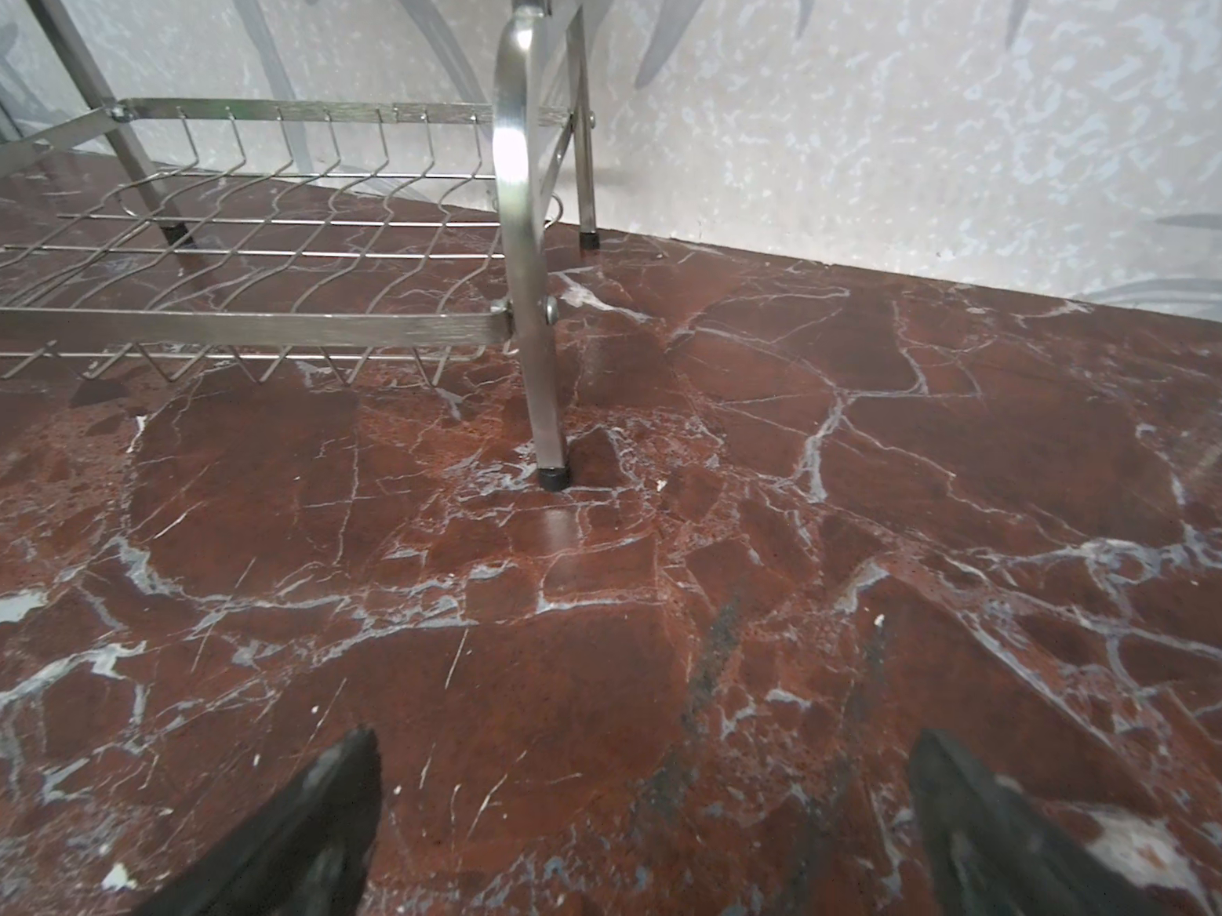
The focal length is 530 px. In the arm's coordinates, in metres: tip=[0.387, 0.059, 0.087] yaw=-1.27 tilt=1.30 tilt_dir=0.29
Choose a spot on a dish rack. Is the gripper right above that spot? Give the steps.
Dish rack: pixel (258, 254)
Going straight down, the gripper lands at: (627, 867)
Error right in the picture ≈ -0.269 m
Error up in the picture ≈ 0.343 m
Picture right, in the arm's axes = (cos(yaw), sin(yaw)) = (cos(-1.27), sin(-1.27)) = (0.296, -0.955)
Picture up, in the arm's axes = (-sin(yaw), cos(yaw)) = (0.955, 0.296)
Move = error right × picture right + error up × picture up = -0.269 × (0.296, -0.955) + 0.343 × (0.955, 0.296) = (0.248, 0.358) m
Target = tip + move = (0.387, 0.059) + (0.248, 0.358) = (0.635, 0.417) m
Length of the move = √(0.248² + 0.358²) = 0.436 m
Lined up (within 0.02 m)? 0.436 ≥ 0.02, so no
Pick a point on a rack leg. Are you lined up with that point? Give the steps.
Rack leg: pixel (587, 176)
Going straight down, the gripper lands at: (627, 867)
Error right in the picture ≈ -0.029 m
Error up in the picture ≈ 0.359 m
Picture right, in the arm's axes = (cos(yaw), sin(yaw)) = (cos(-1.27), sin(-1.27)) = (0.296, -0.955)
Picture up, in the arm's axes = (-sin(yaw), cos(yaw)) = (0.955, 0.296)
Move = error right × picture right + error up × picture up = -0.029 × (0.296, -0.955) + 0.359 × (0.955, 0.296) = (0.334, 0.134) m
Target = tip + move = (0.387, 0.059) + (0.334, 0.134) = (0.721, 0.193) m
Length of the move = √(0.334² + 0.134²) = 0.360 m
Lined up (within 0.02 m)? 0.360 ≥ 0.02, so no
